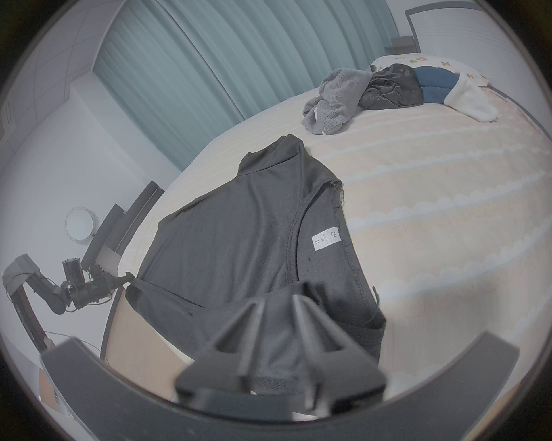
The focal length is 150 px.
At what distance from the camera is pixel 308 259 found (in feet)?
0.524

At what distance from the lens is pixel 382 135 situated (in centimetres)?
22.0

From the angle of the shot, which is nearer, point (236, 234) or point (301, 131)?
point (236, 234)

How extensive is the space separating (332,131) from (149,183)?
2610 millimetres

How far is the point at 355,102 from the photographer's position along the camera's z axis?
0.290 meters

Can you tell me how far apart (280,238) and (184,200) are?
502 mm

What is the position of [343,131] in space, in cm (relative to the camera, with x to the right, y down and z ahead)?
(15.2, -20.3, 28.8)

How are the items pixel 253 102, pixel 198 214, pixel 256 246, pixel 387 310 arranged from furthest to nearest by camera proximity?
pixel 253 102 > pixel 198 214 > pixel 256 246 > pixel 387 310

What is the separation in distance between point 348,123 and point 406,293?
36.7 cm

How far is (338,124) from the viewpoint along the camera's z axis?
0.895 feet

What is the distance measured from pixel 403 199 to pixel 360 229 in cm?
6.7

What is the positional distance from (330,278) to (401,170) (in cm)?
17.6

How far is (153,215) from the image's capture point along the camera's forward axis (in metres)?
0.702

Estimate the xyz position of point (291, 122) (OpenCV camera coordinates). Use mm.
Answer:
(59, -361, 487)

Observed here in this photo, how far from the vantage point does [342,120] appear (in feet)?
0.899

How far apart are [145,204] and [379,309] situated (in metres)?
2.629

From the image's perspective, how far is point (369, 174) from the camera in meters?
0.186

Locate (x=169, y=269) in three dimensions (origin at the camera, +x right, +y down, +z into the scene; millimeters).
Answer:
(-239, 109, 282)

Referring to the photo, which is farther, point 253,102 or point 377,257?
point 253,102

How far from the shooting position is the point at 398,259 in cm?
11.2

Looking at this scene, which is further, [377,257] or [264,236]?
[264,236]

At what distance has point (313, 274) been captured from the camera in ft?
0.483

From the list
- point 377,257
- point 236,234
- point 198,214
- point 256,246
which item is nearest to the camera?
point 377,257
